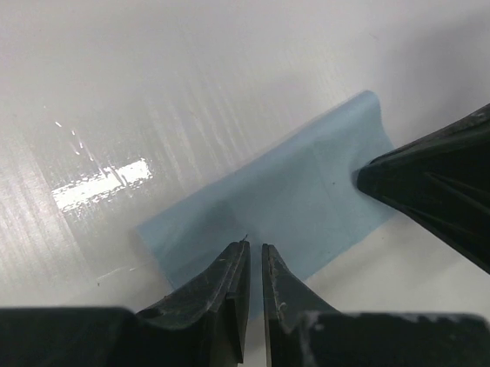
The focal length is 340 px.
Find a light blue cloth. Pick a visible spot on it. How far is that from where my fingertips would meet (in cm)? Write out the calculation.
Where the fingertips would meet: pixel (254, 249), depth ≈ 15.0 cm
Light blue cloth: pixel (294, 200), depth ≈ 17.2 cm
Ahead = object depth − fingertip depth = 17.2 − 15.0 = 2.2 cm
Right of the fingertips ≈ 2.0 cm
Down from the fingertips ≈ -2.2 cm
Total distance = √(ahead² + right² + down²) = √(2.2² + 2.0² + (-2.2)²) = 3.7 cm
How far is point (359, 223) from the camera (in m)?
0.185
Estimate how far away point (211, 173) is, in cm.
15.9
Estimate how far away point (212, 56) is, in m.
0.159
